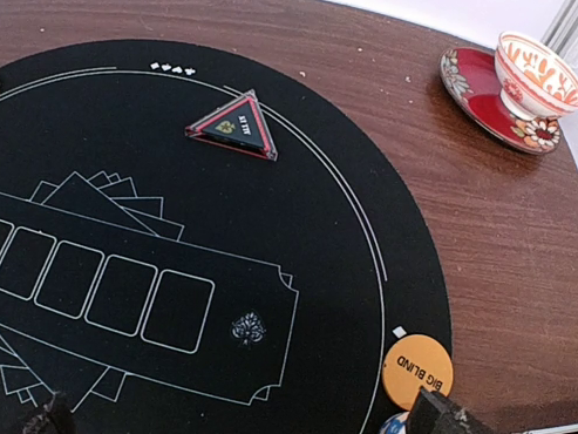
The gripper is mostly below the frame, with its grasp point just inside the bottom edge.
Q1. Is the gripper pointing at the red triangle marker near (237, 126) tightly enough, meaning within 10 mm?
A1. no

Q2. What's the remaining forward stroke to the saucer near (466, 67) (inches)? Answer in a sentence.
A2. In the gripper's forward direction, the gap from the tips to the saucer near (466, 67) measures 13.6 in.

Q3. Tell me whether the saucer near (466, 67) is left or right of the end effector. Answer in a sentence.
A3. Compared with the jaws, the saucer near (466, 67) is off to the right.

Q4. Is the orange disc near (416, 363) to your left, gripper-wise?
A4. no

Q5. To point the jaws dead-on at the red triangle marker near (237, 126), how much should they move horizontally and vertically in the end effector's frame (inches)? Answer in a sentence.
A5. The in-plane displacement from the gripper axis to the red triangle marker near (237, 126) amounts to 0.2 in to the left and 1.1 in up.

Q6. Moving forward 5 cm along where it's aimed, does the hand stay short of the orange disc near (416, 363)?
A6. yes

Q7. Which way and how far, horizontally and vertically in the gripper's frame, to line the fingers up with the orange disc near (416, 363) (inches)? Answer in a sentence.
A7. Aligning the claw with the orange disc near (416, 363) in the end effector's frame takes 4.1 in to the right and 3.2 in down.

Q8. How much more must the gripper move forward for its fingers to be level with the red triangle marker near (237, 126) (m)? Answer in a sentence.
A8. Along the tool axis, the red triangle marker near (237, 126) sits beyond the tool tip by 0.233 m.

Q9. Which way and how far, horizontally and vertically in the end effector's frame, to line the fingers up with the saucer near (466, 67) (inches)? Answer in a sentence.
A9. The sideways and vertical offset from the gripper's axis to the saucer near (466, 67) is 9.8 in to the right and 3.3 in up.

